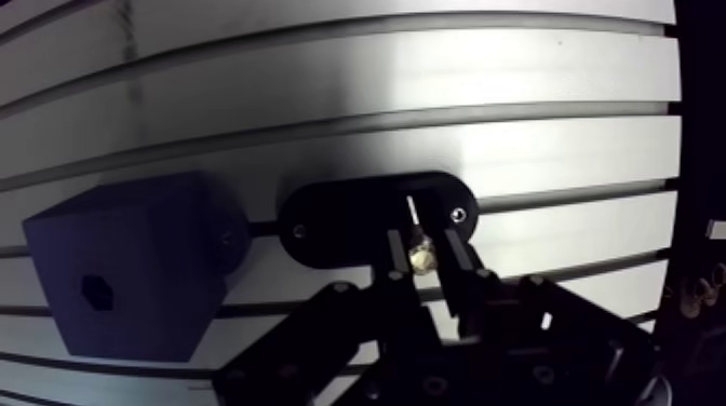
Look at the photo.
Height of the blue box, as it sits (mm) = 70
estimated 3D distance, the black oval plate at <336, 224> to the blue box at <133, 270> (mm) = 102
